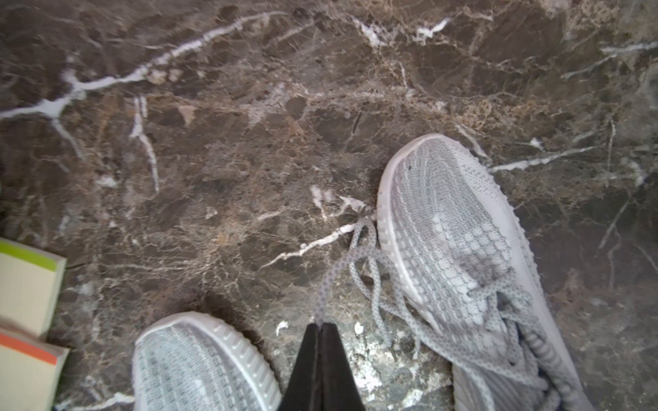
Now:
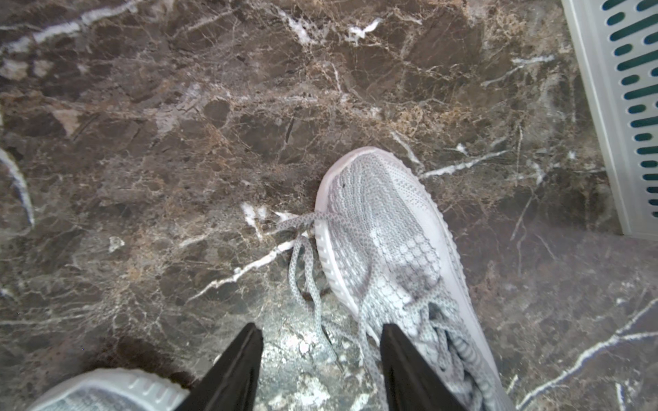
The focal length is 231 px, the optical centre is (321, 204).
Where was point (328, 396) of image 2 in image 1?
[380, 383]
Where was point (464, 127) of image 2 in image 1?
[540, 121]
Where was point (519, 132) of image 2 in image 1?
[611, 126]
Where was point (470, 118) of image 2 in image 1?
[548, 112]
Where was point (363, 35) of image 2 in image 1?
[431, 34]
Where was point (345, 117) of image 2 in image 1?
[410, 111]
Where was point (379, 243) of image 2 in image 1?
[442, 228]
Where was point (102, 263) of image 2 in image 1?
[200, 227]
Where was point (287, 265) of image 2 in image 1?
[347, 247]
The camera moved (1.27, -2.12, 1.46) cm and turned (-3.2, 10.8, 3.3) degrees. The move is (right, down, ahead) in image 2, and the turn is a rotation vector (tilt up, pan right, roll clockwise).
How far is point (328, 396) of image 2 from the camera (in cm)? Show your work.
Same point in image 1: (380, 383)
Lens distortion: small, but non-square pixels can throw off triangulation
Estimated depth ≈ 18.3 cm
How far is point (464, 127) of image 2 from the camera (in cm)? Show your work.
Same point in image 1: (540, 121)
Lens distortion: small
Corrected for the turn = (540, 121) rotated by (3.2, -10.8, -3.3) degrees = (468, 109)
Parallax in y = 109 − 127 = -18 px
Pixels from centre = 109 − 204 = -95 px
Depth = (focal length × move down − pixels from centre × move ahead) ÷ parallax = (231 × (-2.12) − (-95) × 1.46) ÷ (-18) = (-489.72 − (-138.7)) ÷ (-18) = -351.02 ÷ (-18) = 19.5 cm
